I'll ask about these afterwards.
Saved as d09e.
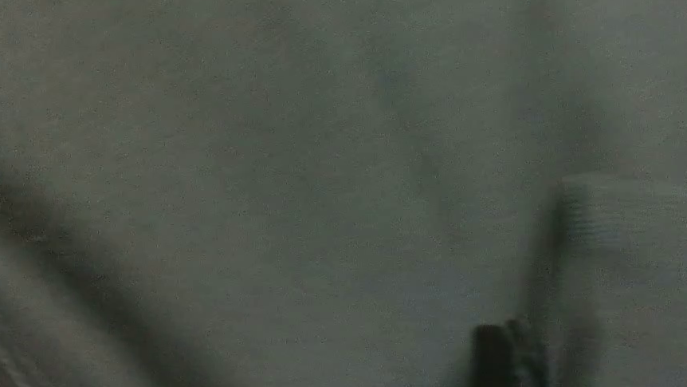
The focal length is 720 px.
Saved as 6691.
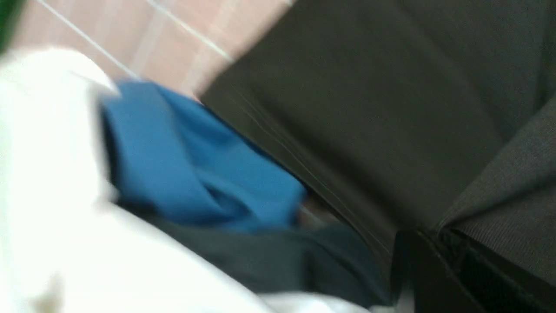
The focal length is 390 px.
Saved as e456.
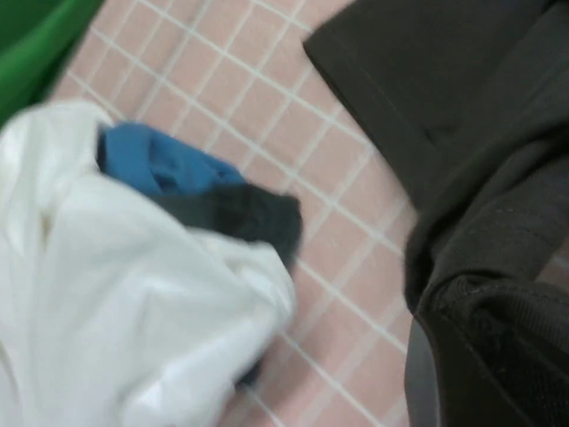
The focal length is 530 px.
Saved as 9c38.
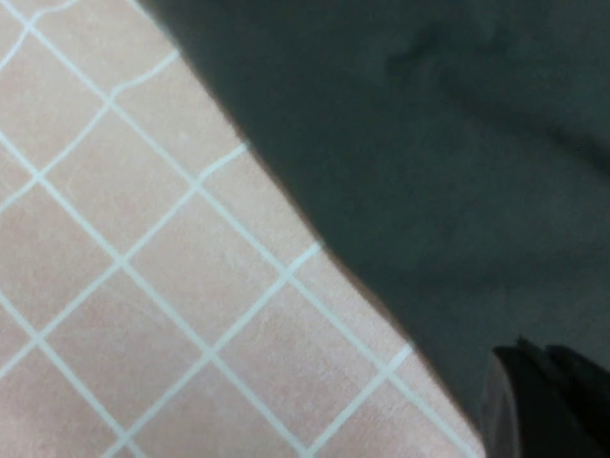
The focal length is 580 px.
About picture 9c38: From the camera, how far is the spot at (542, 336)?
19.4 cm
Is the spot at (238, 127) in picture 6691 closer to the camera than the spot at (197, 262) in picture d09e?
No
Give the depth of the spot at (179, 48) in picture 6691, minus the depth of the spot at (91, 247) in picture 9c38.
4.1 cm
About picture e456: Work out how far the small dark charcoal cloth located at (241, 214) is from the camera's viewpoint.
33.3 cm
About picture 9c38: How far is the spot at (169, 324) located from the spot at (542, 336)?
12.9 cm
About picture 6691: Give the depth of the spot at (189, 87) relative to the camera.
25.4 cm
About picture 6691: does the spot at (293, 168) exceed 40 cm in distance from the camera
No
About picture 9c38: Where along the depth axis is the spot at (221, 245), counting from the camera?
21.0 cm
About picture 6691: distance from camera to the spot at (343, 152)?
22.0 cm
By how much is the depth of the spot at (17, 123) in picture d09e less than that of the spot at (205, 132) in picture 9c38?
6.7 cm
